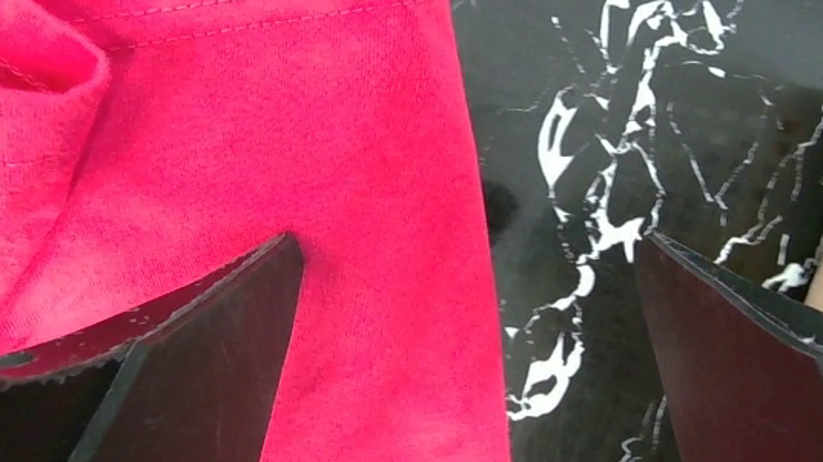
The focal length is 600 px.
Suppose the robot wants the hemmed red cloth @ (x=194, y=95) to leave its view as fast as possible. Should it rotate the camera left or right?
right

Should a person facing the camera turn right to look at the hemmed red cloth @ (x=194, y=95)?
yes

